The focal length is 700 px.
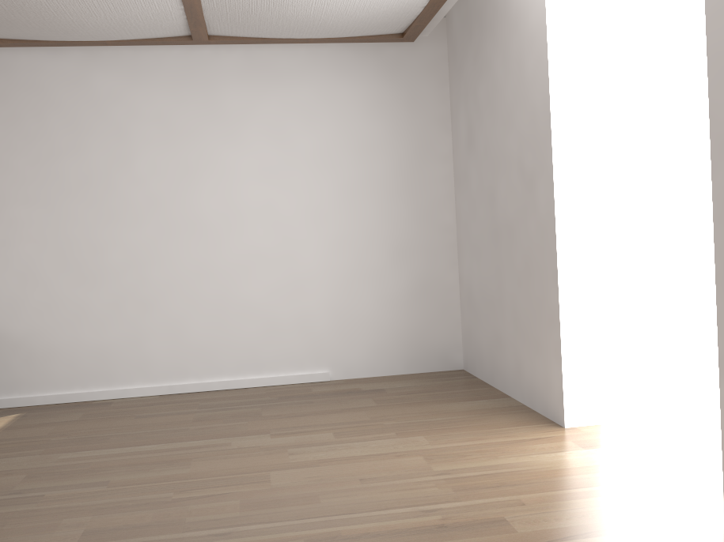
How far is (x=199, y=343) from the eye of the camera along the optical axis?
492cm

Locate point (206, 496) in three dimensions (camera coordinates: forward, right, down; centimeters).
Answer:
(284, -63, 91)

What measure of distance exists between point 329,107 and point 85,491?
307 centimetres

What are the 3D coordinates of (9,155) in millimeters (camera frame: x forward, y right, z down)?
(4675, -2367, -778)

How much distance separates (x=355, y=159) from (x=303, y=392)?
1685 mm

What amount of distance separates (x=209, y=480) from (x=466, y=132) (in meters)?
2.92

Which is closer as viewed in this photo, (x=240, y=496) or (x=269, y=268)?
(x=240, y=496)

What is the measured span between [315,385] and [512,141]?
7.09 ft

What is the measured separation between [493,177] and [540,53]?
96 centimetres

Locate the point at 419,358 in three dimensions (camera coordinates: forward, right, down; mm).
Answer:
(5170, 424, 642)

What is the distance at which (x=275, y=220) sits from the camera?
497 centimetres

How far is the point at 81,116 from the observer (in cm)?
474

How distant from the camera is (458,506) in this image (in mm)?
2604

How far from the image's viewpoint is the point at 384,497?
2728mm

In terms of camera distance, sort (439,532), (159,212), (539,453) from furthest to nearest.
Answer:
(159,212) → (539,453) → (439,532)

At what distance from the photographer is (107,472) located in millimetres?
3209

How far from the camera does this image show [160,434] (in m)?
3.84

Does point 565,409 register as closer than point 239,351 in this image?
Yes

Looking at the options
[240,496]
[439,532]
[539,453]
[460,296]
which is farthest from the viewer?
[460,296]

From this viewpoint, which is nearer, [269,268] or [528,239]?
[528,239]

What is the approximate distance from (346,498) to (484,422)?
4.01ft

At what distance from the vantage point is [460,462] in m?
3.10

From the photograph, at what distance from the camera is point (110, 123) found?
4.77m
